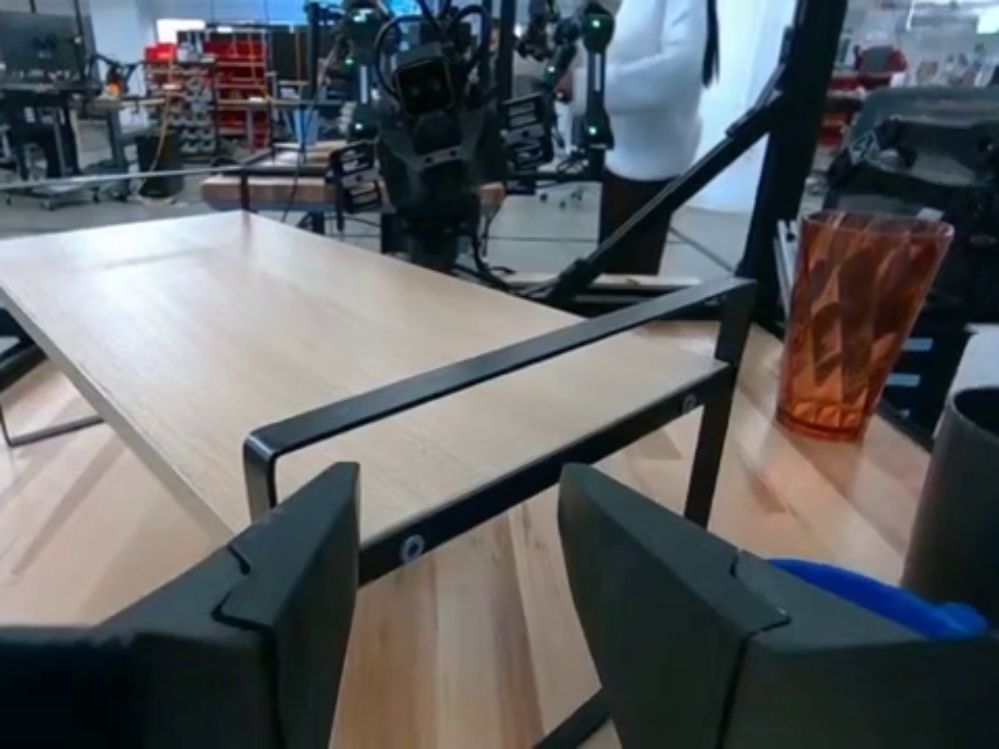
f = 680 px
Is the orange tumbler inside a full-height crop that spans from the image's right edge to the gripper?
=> yes
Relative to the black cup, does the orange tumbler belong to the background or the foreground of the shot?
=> the background
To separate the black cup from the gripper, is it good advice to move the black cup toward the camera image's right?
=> yes
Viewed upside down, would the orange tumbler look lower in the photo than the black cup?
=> yes
